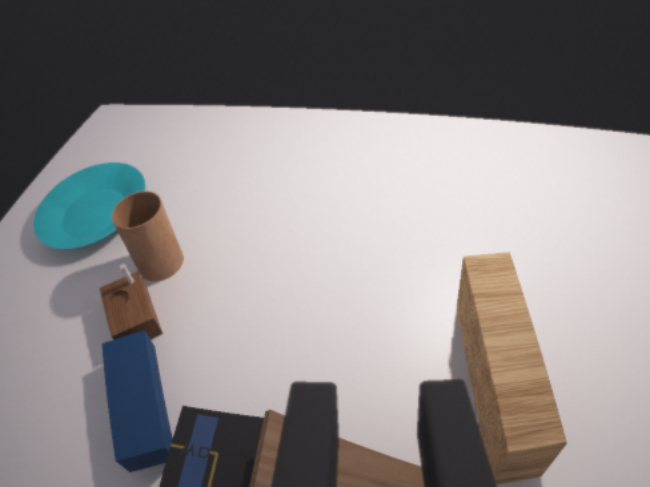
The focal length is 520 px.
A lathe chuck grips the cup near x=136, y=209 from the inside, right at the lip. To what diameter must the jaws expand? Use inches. 2 in
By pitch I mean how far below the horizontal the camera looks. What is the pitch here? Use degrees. 46 deg
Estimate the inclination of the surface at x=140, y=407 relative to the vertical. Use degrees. 90 deg
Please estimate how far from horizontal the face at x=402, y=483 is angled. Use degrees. 43 deg
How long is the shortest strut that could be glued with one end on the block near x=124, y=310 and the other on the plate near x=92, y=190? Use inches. 3 in
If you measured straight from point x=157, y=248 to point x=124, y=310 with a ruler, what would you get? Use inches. 3 in
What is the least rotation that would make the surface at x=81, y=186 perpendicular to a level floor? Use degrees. 63 deg
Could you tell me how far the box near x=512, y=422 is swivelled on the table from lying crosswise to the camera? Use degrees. 90 deg
